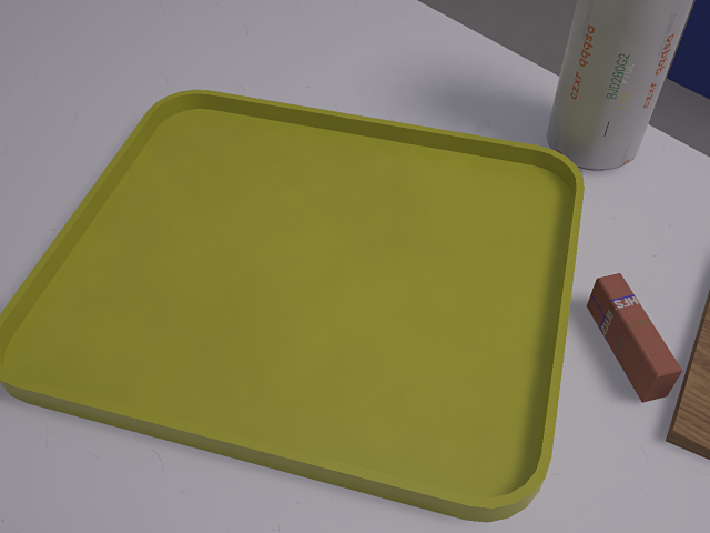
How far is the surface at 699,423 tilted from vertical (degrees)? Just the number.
80
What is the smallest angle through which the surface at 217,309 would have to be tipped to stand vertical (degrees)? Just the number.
90
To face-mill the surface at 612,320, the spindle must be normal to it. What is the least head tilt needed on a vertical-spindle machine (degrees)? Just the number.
90
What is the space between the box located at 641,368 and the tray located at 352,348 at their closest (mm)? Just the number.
9
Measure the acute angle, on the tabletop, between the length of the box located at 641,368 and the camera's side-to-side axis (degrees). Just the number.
75
